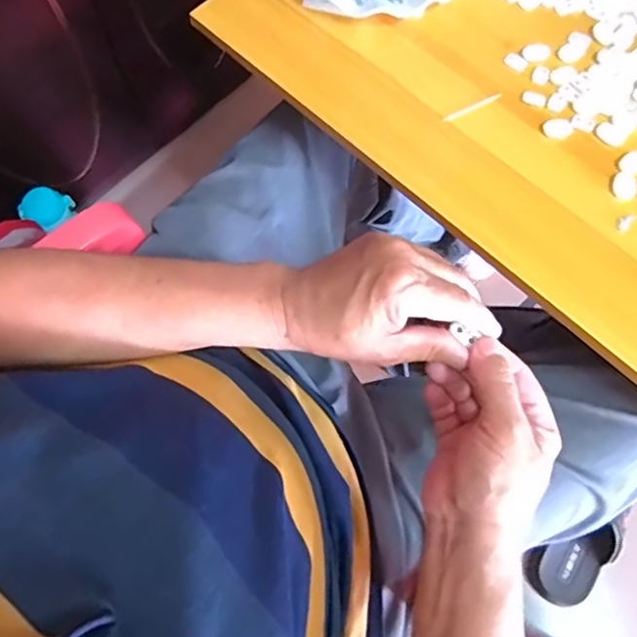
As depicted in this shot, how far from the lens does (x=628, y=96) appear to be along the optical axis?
1.623ft

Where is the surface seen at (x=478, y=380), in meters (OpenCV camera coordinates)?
(0.097, 0.037, 0.356)

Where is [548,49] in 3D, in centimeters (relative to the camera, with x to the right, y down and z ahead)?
(21.0, -24.6, 51.1)

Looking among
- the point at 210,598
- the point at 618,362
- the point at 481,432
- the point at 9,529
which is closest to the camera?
the point at 9,529

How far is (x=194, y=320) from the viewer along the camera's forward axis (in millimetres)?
354

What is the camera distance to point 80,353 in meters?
0.351

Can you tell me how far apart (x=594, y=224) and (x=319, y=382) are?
0.257 metres

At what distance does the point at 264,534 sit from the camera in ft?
1.017

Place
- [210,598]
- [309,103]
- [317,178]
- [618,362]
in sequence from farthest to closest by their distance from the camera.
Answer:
[317,178] → [309,103] → [618,362] → [210,598]

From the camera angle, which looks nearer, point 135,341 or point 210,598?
point 210,598

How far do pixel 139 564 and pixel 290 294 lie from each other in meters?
0.173

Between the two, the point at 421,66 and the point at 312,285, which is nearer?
the point at 312,285

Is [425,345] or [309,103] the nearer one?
[425,345]

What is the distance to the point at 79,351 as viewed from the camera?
13.79 inches

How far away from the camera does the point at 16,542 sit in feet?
0.732

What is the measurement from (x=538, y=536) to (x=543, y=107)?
35.8 cm

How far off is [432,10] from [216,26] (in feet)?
0.678

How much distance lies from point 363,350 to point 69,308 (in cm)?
18.3

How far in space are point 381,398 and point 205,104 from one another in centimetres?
74.6

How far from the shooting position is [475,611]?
1.056 feet

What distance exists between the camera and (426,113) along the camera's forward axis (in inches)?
19.51

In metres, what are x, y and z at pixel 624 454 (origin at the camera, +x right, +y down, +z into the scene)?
(0.237, 0.105, 0.462)

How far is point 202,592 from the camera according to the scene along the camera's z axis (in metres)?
0.267
